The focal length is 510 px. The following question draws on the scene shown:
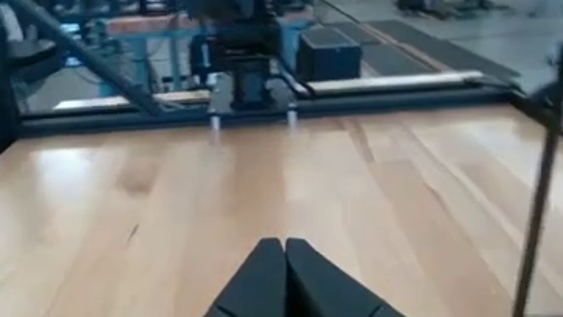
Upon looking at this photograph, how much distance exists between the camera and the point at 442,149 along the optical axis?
0.608 meters

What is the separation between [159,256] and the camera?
16.42 inches

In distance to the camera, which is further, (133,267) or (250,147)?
(250,147)

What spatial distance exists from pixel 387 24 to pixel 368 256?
5.452 meters

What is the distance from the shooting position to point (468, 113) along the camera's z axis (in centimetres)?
72.0

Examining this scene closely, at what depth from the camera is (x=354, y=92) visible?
782mm

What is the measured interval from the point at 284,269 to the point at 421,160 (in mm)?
518

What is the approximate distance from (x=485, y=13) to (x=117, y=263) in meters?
5.977

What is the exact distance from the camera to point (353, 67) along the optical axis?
8.362ft

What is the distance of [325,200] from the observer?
500mm

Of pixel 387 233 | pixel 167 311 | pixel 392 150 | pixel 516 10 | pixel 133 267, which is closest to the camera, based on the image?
pixel 167 311

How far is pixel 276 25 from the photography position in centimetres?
68.1

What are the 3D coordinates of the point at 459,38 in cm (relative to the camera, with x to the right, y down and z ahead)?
(169.2, -114.5, 504.9)

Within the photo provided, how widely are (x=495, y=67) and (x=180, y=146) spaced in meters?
4.005

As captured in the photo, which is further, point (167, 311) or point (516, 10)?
point (516, 10)

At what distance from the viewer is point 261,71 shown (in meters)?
0.716

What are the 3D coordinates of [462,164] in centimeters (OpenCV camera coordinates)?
(19.4, 0.8, 56.3)

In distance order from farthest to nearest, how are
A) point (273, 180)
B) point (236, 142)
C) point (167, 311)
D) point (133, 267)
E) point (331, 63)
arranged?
point (331, 63) > point (236, 142) > point (273, 180) > point (133, 267) > point (167, 311)

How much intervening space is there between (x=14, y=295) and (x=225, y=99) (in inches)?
17.54

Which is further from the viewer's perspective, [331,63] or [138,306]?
[331,63]

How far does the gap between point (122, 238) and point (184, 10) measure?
0.242 m

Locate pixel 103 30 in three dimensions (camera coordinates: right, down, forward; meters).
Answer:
(-0.687, -0.492, 1.921)

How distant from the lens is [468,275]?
1.254 feet
